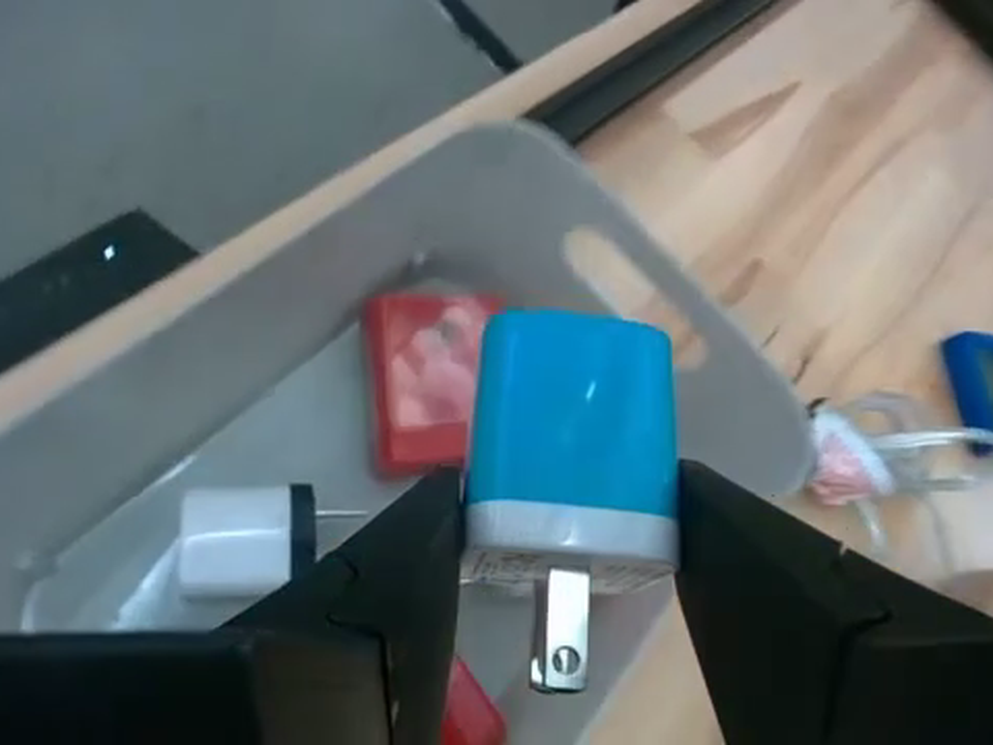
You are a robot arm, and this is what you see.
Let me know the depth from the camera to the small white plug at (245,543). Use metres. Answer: 0.183 metres
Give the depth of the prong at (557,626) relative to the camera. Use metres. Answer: 0.093 metres
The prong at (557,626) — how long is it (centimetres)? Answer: 1.6 centimetres
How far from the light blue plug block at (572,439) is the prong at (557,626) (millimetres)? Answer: 26 millimetres
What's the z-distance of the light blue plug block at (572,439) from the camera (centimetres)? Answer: 9.5 centimetres
